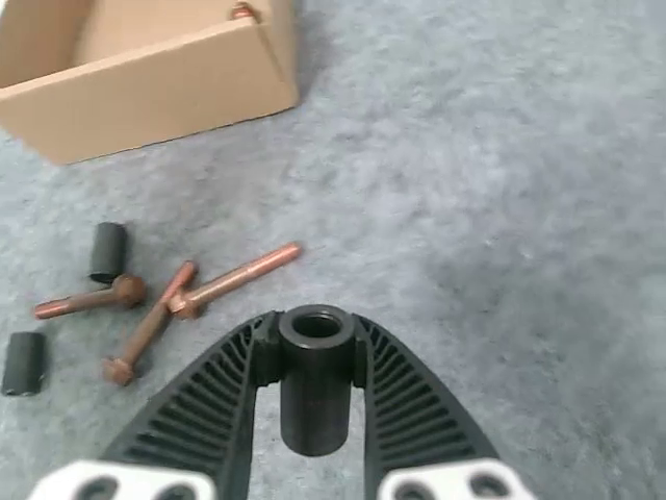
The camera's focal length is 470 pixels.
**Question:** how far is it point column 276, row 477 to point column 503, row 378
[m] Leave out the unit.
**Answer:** 0.112

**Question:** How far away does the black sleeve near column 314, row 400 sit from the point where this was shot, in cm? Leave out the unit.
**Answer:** 12.1

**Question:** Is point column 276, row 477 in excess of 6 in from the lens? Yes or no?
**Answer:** yes

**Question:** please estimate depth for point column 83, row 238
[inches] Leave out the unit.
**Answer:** 12.0

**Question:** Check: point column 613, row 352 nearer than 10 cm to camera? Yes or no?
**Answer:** no

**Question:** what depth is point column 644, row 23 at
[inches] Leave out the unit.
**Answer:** 10.2

